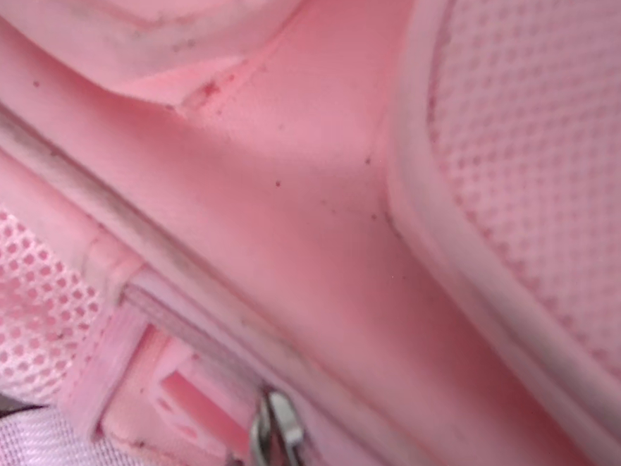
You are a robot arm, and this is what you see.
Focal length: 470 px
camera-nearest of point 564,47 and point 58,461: point 564,47
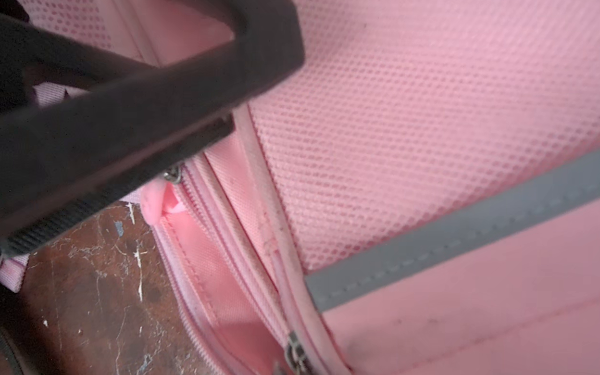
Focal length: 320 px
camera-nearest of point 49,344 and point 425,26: point 425,26
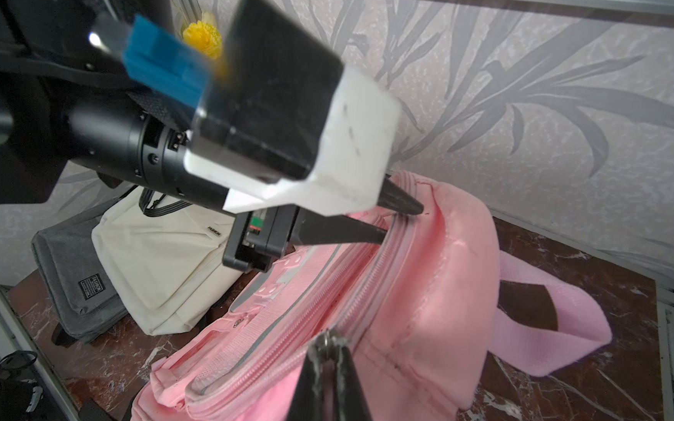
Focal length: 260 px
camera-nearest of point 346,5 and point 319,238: point 319,238
